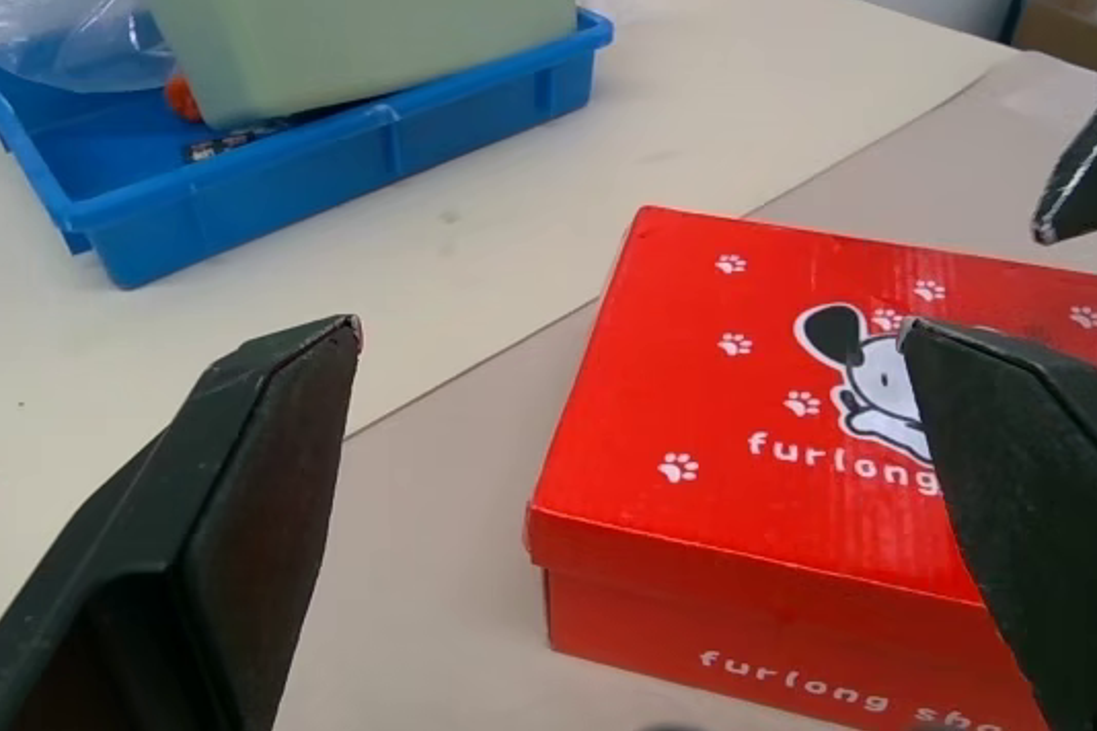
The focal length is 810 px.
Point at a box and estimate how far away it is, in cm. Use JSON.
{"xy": [771, 428], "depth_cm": 23.7}
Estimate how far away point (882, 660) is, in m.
0.217
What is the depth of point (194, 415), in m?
0.072
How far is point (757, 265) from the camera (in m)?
0.297
